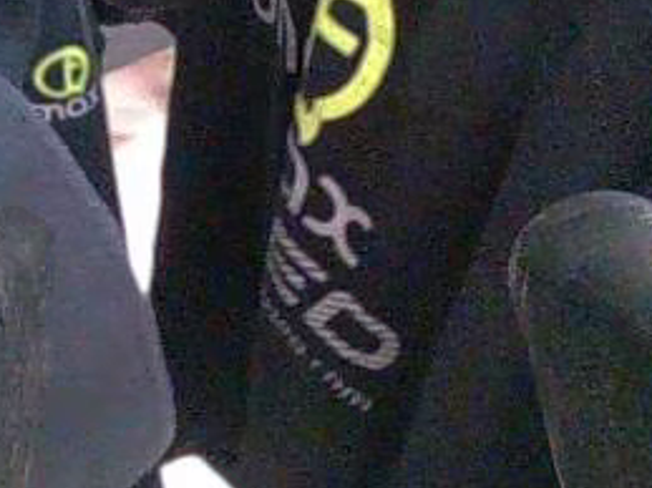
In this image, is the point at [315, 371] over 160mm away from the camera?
yep
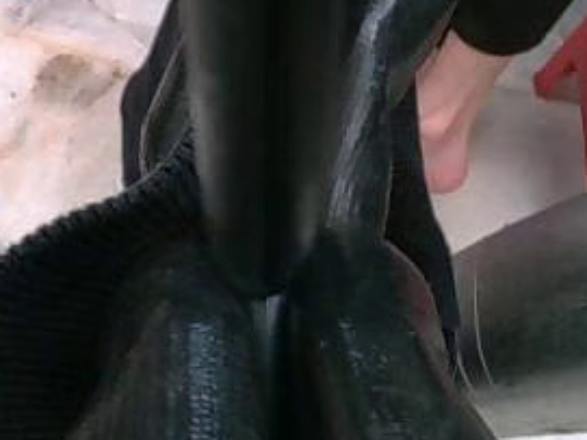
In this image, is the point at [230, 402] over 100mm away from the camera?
nope
